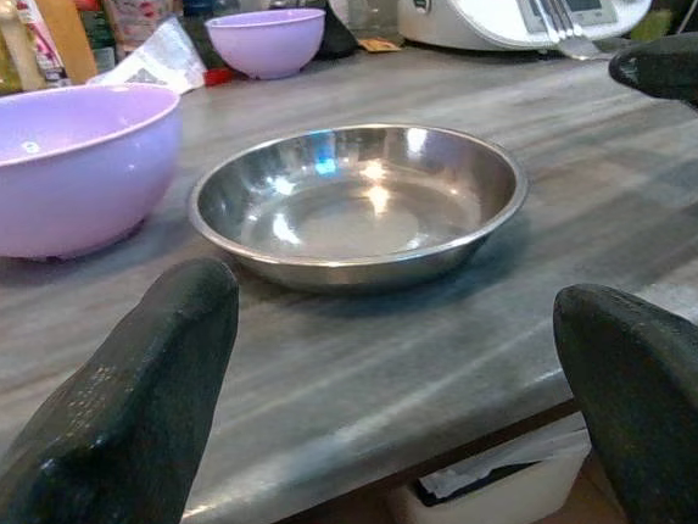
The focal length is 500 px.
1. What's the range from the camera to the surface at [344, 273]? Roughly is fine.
approximately 18cm
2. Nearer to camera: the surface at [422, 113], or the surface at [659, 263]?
the surface at [659, 263]
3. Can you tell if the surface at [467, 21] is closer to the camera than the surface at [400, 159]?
nope
